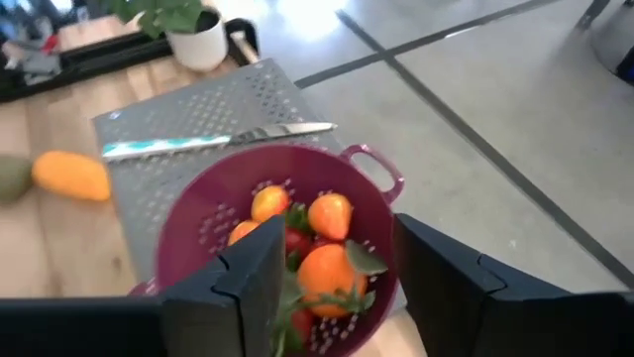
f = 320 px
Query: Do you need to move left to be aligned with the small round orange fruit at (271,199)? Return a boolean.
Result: true
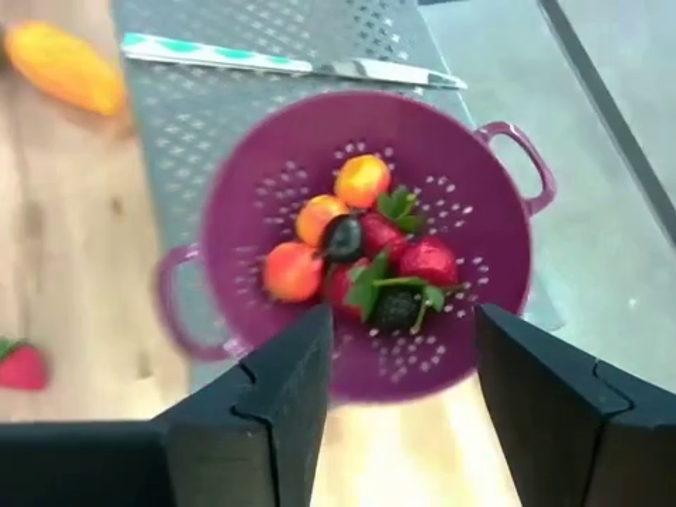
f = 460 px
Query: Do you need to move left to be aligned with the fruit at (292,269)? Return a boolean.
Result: true
